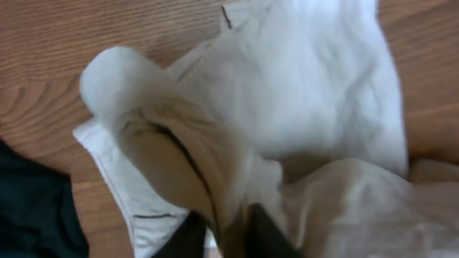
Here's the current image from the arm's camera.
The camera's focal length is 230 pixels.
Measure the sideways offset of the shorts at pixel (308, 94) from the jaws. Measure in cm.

right: 8.2

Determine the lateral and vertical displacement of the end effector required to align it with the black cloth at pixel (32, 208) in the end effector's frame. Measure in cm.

left: 24.1, down: 13.7

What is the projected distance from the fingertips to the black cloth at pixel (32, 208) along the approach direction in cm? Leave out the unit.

13.9

